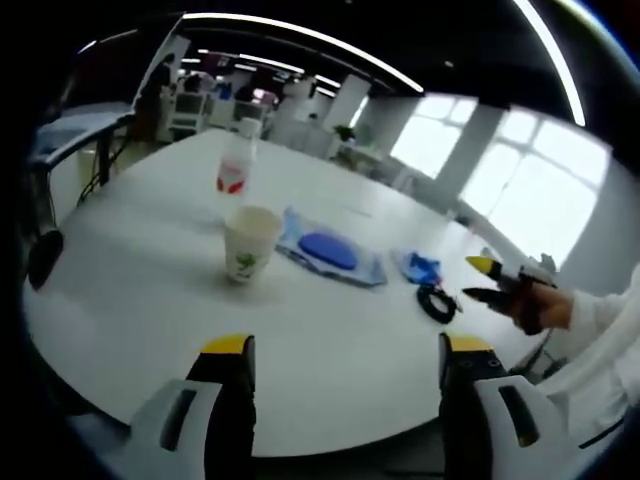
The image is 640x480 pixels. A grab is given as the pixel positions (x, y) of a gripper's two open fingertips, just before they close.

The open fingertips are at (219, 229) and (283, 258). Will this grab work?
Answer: Yes

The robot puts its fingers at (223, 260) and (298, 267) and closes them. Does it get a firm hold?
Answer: No

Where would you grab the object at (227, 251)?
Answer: [[216, 232], [285, 249]]

